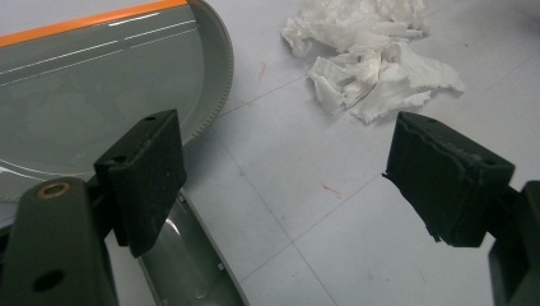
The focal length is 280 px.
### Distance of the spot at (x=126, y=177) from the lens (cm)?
6.9 centimeters.

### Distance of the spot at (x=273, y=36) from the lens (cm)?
22.2 centimeters.

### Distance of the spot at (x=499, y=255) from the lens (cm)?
6.7 centimeters.

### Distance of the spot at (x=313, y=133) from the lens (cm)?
18.4 centimeters.

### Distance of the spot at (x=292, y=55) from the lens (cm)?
21.6 centimeters.

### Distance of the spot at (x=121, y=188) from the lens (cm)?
7.0 centimeters.

